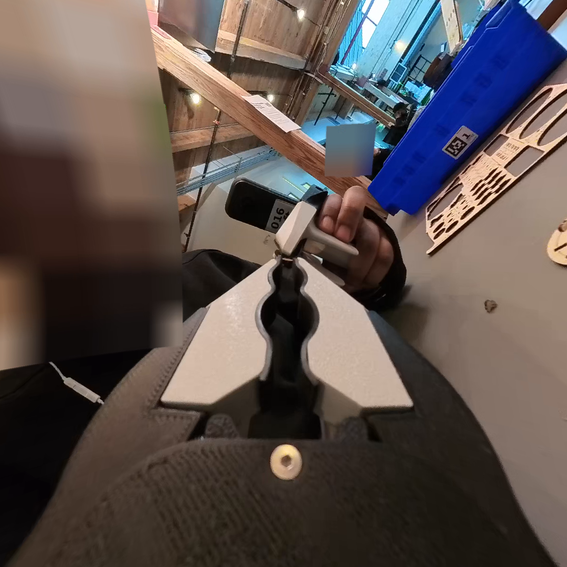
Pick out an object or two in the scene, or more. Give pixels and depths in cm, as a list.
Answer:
- cut-out wooden sheet (498, 173): 27.9 cm

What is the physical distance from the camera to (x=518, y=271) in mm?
166

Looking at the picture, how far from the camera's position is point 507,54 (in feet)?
1.094

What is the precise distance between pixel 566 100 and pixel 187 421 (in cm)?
41.9

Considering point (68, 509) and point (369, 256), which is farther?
point (369, 256)

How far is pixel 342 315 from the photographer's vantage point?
9.2 centimetres

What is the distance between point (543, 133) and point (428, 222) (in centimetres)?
14.5

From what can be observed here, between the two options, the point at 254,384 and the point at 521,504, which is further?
the point at 521,504

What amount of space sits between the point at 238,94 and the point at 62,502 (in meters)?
2.431

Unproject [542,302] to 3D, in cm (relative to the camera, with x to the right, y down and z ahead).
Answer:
(13.9, 1.0, 13.7)

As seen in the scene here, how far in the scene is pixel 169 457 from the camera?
51 millimetres

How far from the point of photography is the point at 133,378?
71mm

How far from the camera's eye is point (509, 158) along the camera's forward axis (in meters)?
0.276

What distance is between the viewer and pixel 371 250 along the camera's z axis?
23.4 centimetres

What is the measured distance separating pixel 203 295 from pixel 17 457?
22.2cm

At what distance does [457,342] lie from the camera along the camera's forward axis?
0.173m

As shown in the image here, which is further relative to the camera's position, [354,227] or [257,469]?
[354,227]

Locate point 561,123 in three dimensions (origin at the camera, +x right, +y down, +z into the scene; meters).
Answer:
(0.253, -0.145, 0.232)
